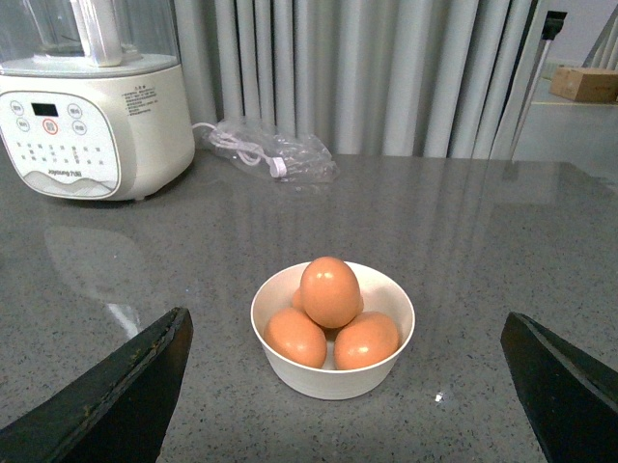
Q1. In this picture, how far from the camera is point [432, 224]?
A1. It's about 49.6 cm away.

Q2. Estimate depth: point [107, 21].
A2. Around 42.8 cm.

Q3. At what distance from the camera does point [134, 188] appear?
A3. Around 50.5 cm.

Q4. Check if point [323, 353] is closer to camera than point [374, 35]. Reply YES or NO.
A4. YES.

